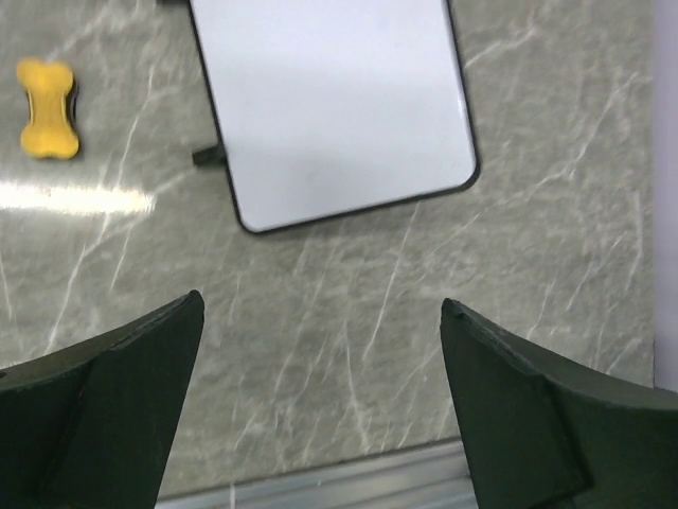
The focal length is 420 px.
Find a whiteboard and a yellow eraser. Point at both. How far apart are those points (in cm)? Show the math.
Whiteboard: pixel (334, 101), depth ≈ 34.0 cm
Yellow eraser: pixel (49, 108), depth ≈ 31.7 cm
Difference in the image plane ≈ 22.0 cm
Depth difference = 34.0 - 31.7 = 2.3 cm
Distance = √(difference in the image plane² + depth difference²) = √(22.0² + 2.3²) = 22.1 cm
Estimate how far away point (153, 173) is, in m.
0.363
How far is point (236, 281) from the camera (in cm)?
39.2
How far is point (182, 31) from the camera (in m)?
0.372
